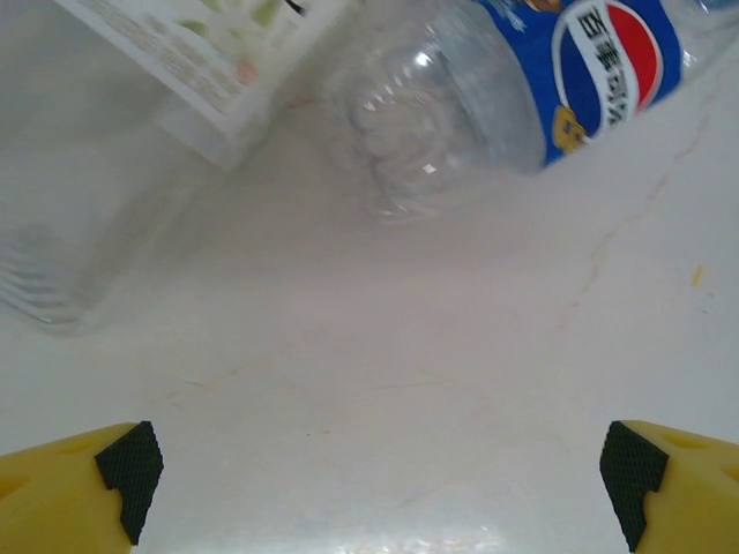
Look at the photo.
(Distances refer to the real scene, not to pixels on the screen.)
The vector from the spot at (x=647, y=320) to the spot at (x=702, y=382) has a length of 4.7cm.
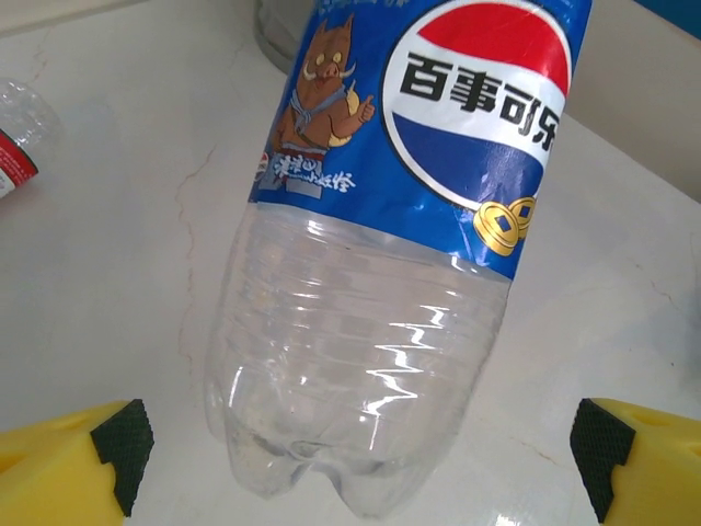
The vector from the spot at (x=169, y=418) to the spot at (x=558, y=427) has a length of 27.4cm.
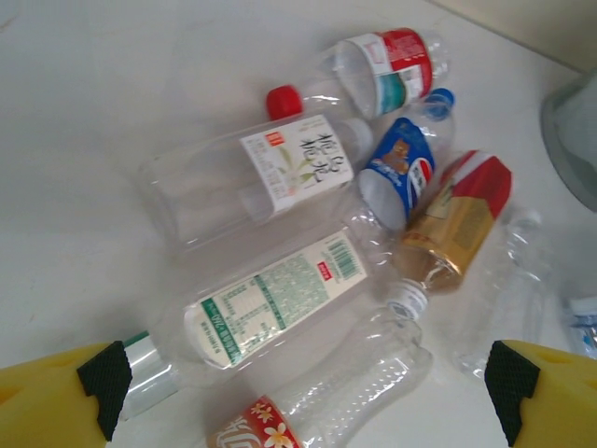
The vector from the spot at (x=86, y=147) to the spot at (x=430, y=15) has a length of 46.7cm.
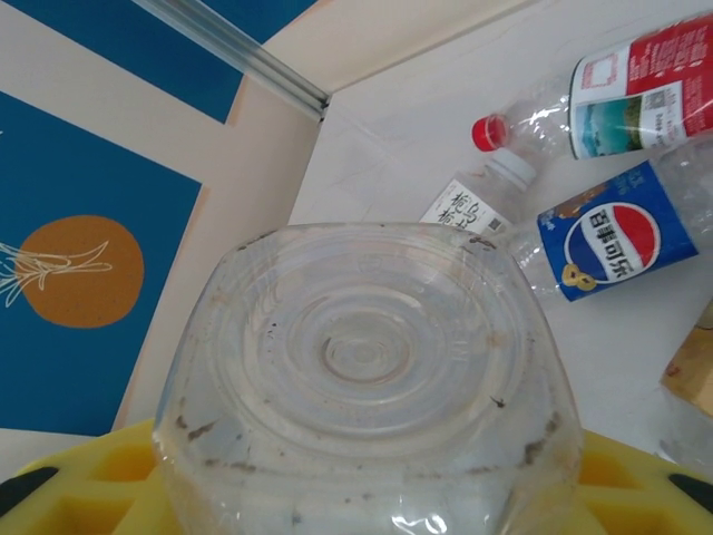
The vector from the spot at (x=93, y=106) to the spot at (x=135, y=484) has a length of 68.9cm.
